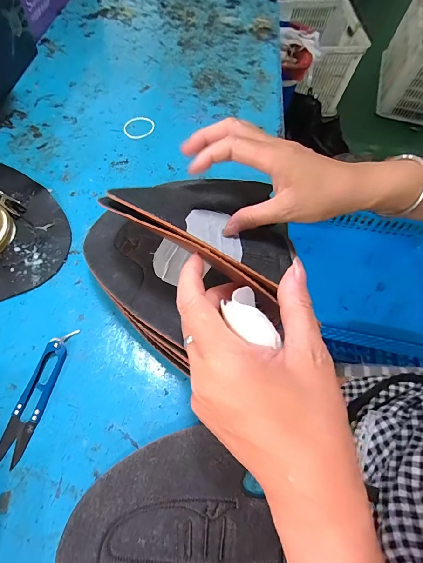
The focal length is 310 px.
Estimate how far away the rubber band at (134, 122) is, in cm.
41.4
